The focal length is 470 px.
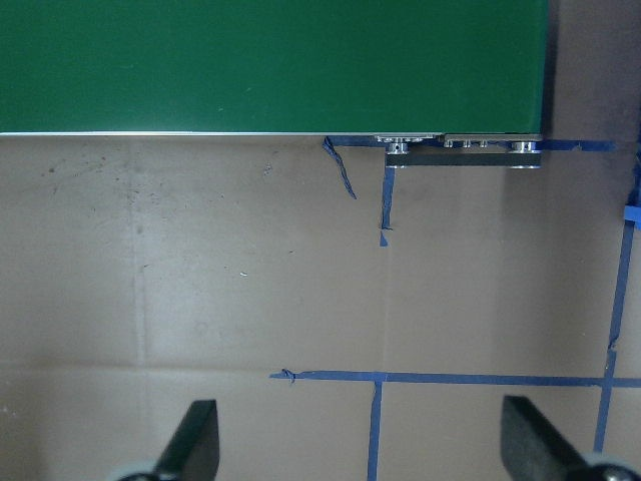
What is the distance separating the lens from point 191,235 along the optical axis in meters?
0.467

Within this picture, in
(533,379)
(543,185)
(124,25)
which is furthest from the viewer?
(533,379)

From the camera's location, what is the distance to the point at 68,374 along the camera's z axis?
19.41 inches

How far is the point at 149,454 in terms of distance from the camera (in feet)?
1.663

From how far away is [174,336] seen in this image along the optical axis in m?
0.484

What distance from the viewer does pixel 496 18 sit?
1.194ft

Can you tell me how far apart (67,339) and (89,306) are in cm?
4.5

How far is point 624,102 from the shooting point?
43.8cm

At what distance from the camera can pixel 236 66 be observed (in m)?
0.372

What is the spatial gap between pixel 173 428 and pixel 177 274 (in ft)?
0.562

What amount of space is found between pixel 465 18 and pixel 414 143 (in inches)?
4.06

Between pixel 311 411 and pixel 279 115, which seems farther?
pixel 311 411

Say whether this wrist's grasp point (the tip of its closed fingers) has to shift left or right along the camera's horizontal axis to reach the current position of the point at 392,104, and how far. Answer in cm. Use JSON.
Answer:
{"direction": "right", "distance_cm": 4.4}

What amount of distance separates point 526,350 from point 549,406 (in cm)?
6.9

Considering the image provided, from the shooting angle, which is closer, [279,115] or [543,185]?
[279,115]

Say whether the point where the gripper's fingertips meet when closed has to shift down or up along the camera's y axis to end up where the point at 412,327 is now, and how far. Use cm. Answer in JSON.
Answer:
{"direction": "down", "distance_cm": 3.1}

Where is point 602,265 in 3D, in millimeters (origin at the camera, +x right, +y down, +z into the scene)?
(279, 24, 464)

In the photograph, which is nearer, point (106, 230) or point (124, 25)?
point (124, 25)

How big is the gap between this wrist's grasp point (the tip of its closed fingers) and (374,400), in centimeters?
35.2

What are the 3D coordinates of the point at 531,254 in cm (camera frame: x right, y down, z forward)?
(20.8, 1.3, 46.3)

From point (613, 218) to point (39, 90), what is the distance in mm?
532

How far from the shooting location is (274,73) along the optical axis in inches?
14.67

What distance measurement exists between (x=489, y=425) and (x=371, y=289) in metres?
0.196

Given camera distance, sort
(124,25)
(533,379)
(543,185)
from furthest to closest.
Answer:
(533,379) → (543,185) → (124,25)

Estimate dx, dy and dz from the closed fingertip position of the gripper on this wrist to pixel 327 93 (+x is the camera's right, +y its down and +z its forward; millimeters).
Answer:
(-8, -175, 214)

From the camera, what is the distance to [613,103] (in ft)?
1.437

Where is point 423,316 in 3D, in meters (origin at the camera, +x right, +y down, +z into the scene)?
(0.103, 0.077, 0.476)
